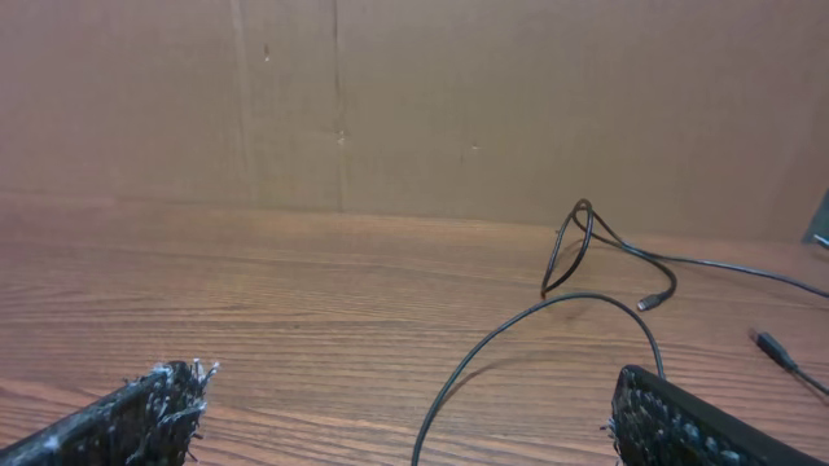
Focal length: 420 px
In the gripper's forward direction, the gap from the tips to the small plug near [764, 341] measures 23.3 centimetres.
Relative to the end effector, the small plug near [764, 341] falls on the right.
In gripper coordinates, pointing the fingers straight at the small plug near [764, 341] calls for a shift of 32.0 centimetres to the right and 17.7 centimetres down.
